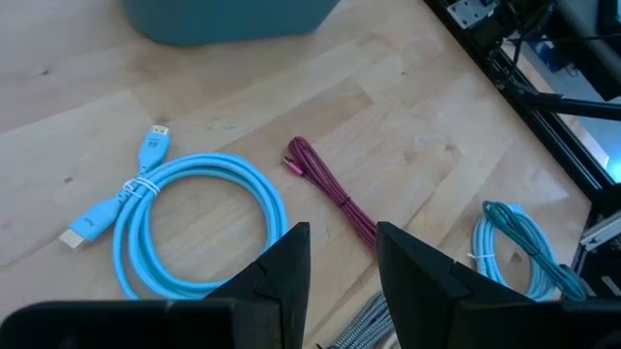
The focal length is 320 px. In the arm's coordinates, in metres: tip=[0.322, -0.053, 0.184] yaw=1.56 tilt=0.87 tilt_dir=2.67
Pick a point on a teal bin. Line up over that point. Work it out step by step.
Teal bin: at (179, 22)
Spot straight below the gripper: (222, 279)
Offset right in the picture ≈ -0.072 m
Offset up in the picture ≈ 0.223 m
Picture right, in the arm's axes = (cos(yaw), sin(yaw)) = (cos(1.56), sin(1.56)) = (0.011, 1.000)
Picture up, in the arm's axes = (-sin(yaw), cos(yaw)) = (-1.000, 0.011)
Move = offset right × picture right + offset up × picture up = -0.072 × (0.011, 1.000) + 0.223 × (-1.000, 0.011) = (-0.224, -0.070) m
Goal = tip + move = (0.322, -0.053) + (-0.224, -0.070) = (0.098, -0.123) m
Distance to move = √((-0.224)² + (-0.070)²) = 0.235 m
Lined up to begin with (within 0.02 m)? 0.235 ≥ 0.02, so no
